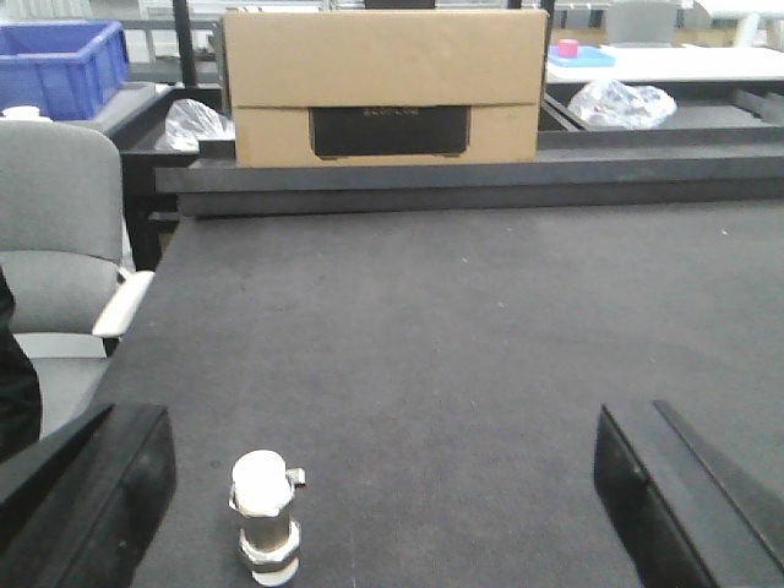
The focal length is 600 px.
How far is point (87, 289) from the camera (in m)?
1.103
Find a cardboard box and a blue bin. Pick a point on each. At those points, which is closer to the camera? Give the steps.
Cardboard box: pixel (341, 86), depth ~ 86.1 cm
Blue bin: pixel (64, 67), depth ~ 132.4 cm
Depths: 86.1 < 132.4
Answer: cardboard box
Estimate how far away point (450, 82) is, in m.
0.877
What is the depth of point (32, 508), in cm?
8.1
